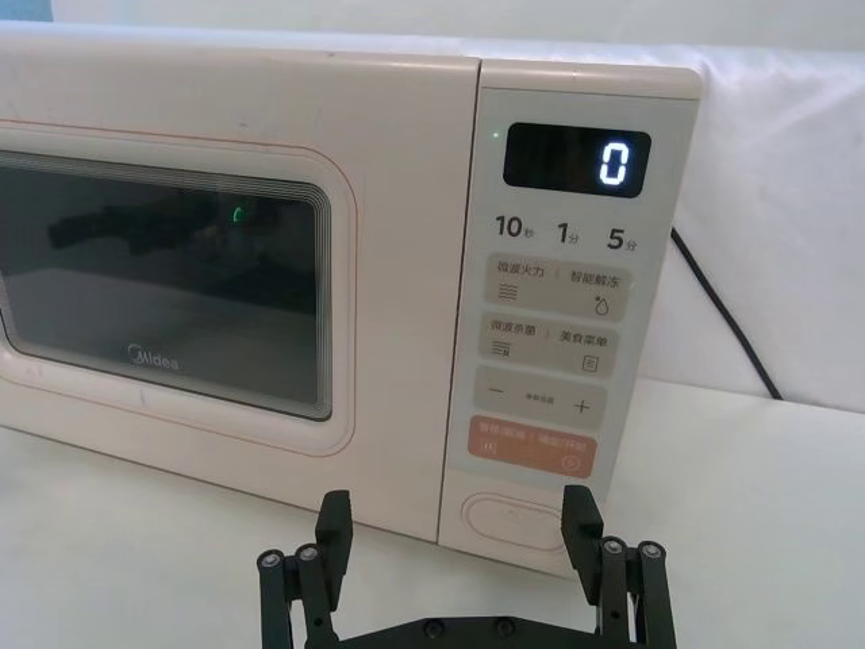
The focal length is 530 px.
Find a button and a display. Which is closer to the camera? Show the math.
Button: pixel (523, 523), depth ≈ 25.7 cm
Display: pixel (560, 158), depth ≈ 19.4 cm
Compare the depths: 19.4 < 25.7
Closer: display
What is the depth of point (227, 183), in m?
0.241
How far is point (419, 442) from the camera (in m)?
0.258
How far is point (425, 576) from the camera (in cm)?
27.8
